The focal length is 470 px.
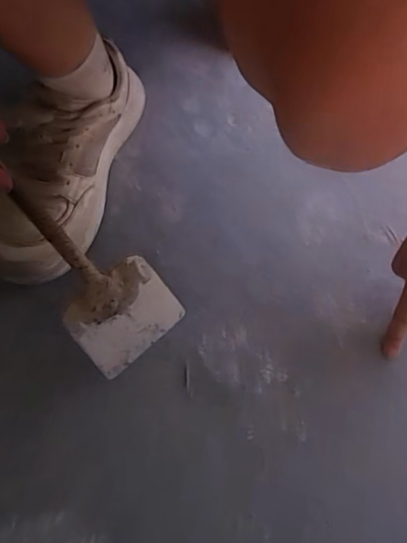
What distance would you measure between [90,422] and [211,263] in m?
0.183

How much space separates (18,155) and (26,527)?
12.52 inches

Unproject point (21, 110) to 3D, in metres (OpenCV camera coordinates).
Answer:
(-0.167, -0.151, 0.416)

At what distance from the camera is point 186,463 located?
1.444 ft

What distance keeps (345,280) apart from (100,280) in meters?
0.242

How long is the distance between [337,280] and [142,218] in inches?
8.36

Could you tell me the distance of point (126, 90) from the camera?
469mm

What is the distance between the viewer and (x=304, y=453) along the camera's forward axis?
0.440 meters

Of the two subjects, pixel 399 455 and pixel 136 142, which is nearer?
pixel 399 455

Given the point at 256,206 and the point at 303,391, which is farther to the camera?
the point at 256,206

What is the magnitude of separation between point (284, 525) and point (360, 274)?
23.4 cm

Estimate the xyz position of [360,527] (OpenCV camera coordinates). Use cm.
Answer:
(13.3, 21.0, 42.9)

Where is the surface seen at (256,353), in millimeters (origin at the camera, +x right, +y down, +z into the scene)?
(52, 74, 462)

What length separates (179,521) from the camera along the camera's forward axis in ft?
1.413

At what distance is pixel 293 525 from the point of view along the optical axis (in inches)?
16.78

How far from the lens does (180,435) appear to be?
445mm

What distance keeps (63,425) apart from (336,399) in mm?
250

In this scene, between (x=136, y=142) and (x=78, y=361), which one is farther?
(x=136, y=142)

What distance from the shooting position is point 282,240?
49.3cm

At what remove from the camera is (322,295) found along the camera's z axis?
47.3cm

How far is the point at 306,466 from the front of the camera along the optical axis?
17.24 inches
